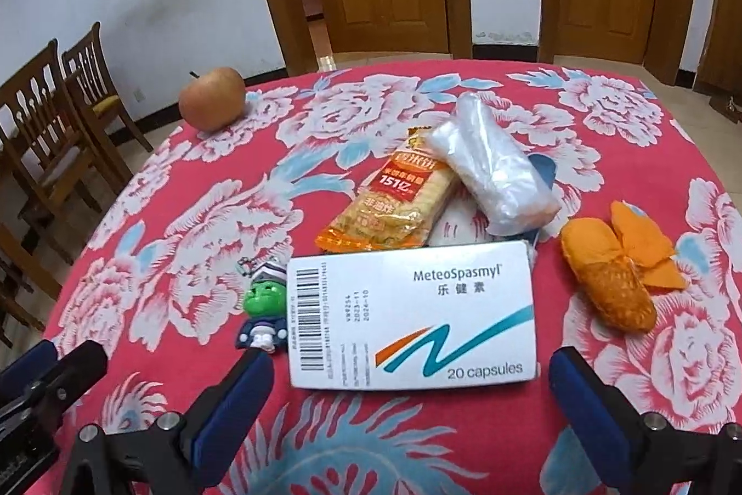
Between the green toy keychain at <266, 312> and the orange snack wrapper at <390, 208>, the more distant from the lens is the orange snack wrapper.
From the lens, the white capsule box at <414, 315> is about 11 centimetres away.
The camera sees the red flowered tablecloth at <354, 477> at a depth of 10 centimetres.
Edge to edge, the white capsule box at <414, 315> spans 5 centimetres.
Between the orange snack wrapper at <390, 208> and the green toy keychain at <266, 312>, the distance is 7 centimetres.
